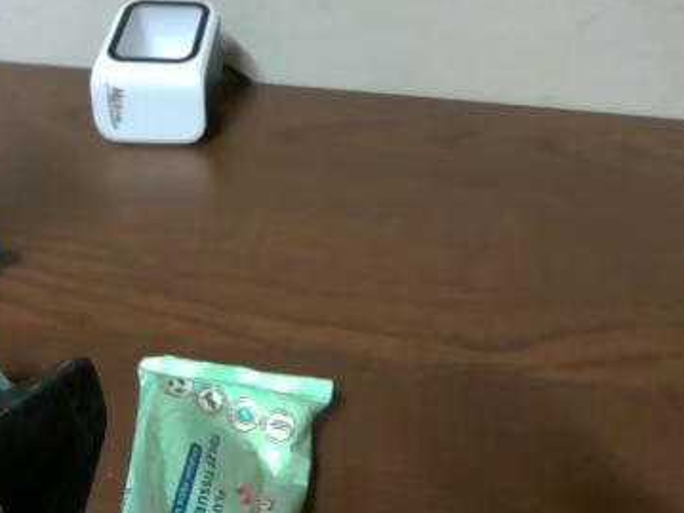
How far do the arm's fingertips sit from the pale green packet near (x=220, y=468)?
Approximately 158 millimeters
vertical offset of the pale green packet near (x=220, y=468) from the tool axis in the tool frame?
Down: 115 millimeters
